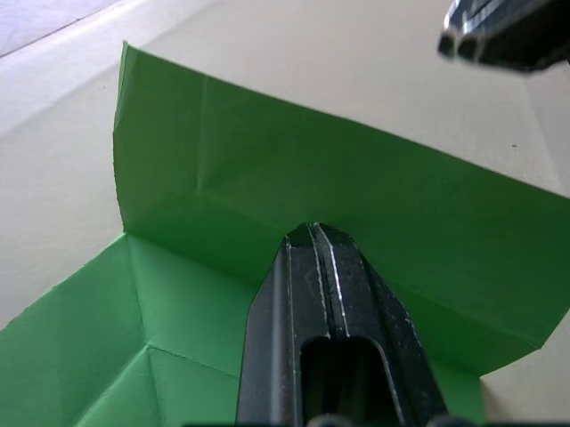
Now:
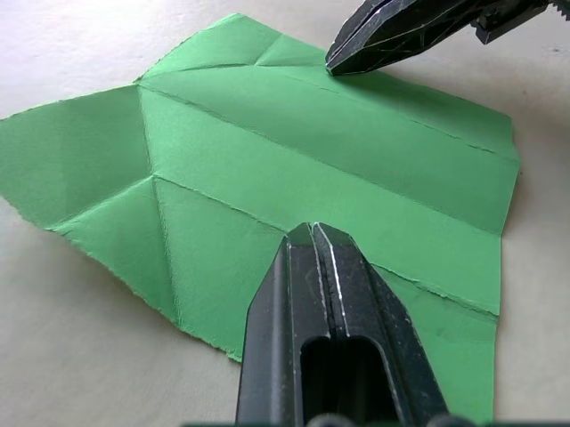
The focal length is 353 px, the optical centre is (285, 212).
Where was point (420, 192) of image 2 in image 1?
hidden
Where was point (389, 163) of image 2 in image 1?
hidden
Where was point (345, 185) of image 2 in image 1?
hidden
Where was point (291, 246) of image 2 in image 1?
on the gripper
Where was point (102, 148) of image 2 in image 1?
[94, 342]
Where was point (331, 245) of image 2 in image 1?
on the gripper
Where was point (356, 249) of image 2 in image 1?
on the gripper
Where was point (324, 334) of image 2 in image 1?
on the gripper
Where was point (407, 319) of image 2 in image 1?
on the gripper
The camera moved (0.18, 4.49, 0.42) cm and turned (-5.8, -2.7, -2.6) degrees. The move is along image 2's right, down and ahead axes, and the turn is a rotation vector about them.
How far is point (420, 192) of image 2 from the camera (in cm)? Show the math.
Match in image 1: hidden, so can't triangulate
Depth ~ 12.3 cm
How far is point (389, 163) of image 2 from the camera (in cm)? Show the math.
Match in image 1: hidden, so can't triangulate
Depth ~ 12.9 cm
